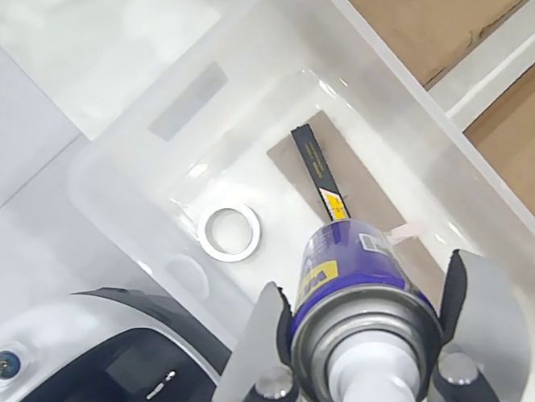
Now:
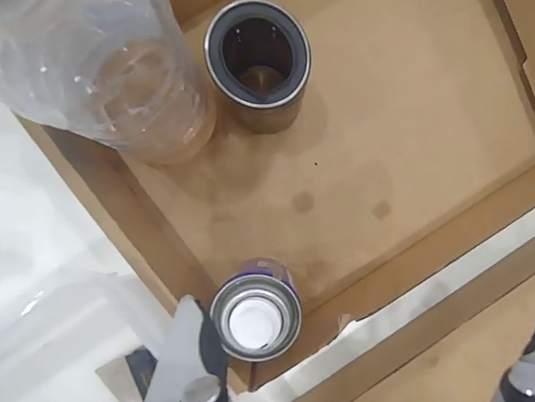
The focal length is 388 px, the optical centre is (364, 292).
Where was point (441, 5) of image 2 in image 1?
out of view
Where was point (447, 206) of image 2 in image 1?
out of view
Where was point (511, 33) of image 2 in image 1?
out of view
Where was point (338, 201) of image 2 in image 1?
out of view
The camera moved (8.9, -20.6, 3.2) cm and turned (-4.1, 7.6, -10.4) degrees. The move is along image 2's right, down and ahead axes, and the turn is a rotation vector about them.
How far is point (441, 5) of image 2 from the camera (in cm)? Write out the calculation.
Same point in image 1: out of view, so can't triangulate
Estimated depth ~ 26.3 cm
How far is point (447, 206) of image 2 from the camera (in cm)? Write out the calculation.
Same point in image 1: out of view, so can't triangulate
Estimated depth ~ 29.5 cm
